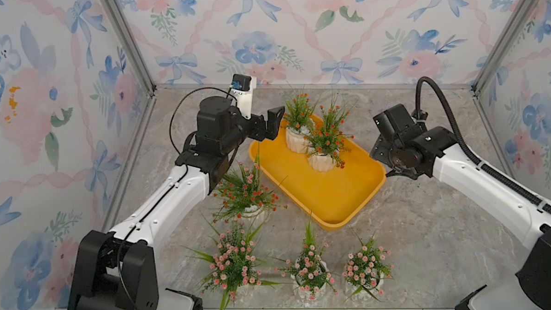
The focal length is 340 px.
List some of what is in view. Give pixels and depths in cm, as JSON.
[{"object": "pink flower pot", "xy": [364, 273], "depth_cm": 69.1}, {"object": "large pink flower pot", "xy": [234, 265], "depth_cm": 69.3}]
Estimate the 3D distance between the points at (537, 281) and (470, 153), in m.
0.191
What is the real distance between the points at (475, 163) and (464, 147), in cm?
3.1
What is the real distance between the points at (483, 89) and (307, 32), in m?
0.676
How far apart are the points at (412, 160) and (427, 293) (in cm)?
40.9
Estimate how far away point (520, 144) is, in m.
1.051
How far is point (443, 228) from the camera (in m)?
0.911
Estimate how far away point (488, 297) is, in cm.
60.3
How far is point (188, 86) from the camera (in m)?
1.241
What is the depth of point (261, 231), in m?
0.904
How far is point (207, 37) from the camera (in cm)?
110.4
